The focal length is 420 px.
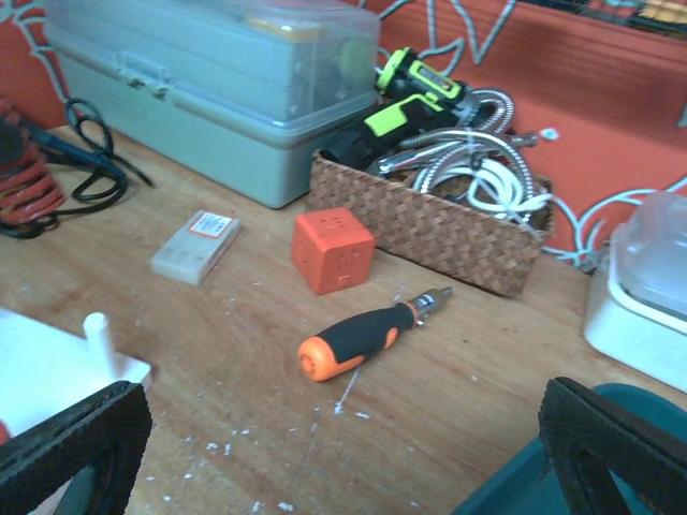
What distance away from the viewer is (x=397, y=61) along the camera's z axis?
19.62 inches

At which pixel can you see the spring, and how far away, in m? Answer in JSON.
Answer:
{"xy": [26, 186], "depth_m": 0.194}

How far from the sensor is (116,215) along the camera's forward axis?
0.456m

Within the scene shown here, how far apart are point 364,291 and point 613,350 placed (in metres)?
0.248

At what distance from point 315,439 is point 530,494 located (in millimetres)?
153

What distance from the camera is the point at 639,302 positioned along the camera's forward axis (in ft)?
1.205

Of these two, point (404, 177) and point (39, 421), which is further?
point (404, 177)

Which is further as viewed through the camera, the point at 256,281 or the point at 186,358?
the point at 256,281

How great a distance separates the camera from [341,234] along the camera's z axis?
39.4 centimetres

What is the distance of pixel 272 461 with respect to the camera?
0.276 m

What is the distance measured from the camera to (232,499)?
0.254 m

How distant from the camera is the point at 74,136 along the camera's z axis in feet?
1.898

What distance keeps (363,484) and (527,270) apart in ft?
0.865

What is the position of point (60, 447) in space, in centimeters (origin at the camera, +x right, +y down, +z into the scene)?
(-4.6, 3.2, 6.8)

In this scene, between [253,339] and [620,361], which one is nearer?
[253,339]

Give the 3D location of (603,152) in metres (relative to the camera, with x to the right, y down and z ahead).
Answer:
(0.319, -0.124, 0.499)

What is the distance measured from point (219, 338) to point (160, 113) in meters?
0.321

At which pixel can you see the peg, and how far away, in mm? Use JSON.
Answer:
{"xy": [97, 337], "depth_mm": 253}

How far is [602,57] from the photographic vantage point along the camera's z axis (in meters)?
0.461
